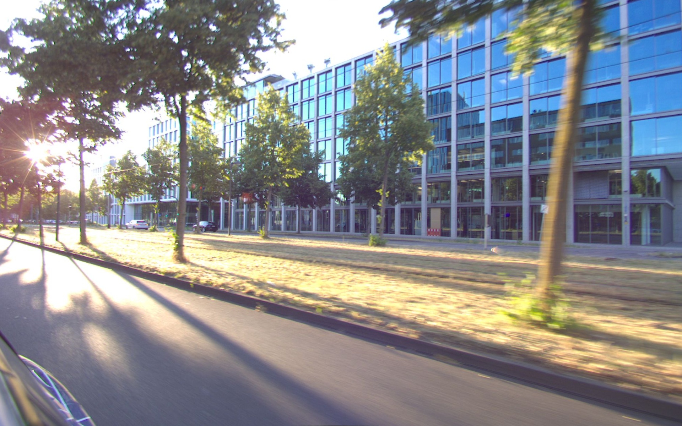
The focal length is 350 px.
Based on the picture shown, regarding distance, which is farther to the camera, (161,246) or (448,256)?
(161,246)

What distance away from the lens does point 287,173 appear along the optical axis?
1013 inches

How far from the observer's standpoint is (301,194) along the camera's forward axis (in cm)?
4055

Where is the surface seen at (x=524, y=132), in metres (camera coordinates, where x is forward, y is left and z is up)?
(35.80, -19.07, 7.83)

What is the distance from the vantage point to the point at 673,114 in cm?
2876

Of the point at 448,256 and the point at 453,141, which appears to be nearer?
the point at 448,256

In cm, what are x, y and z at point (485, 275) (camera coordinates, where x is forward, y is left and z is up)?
(890, -376, -156)

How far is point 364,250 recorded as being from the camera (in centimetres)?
1739

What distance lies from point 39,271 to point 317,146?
47531 mm

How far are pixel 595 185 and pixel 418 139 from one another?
25593 mm

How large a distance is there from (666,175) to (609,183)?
3.90 metres

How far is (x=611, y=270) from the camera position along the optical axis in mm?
10194

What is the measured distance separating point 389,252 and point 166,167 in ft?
102

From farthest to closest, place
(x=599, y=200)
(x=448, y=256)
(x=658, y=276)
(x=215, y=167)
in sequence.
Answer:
(x=599, y=200) → (x=215, y=167) → (x=448, y=256) → (x=658, y=276)

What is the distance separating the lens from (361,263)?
11.1 metres

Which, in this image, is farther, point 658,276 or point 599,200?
point 599,200

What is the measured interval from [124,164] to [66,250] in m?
34.9

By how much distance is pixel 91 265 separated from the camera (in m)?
11.1

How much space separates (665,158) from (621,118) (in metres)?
4.54

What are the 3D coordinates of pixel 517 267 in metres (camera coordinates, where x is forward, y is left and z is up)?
(10.74, -5.52, -1.63)

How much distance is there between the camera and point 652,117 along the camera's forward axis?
29538 millimetres

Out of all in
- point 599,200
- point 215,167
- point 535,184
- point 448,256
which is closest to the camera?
point 448,256

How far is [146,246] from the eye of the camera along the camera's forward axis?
1720 centimetres
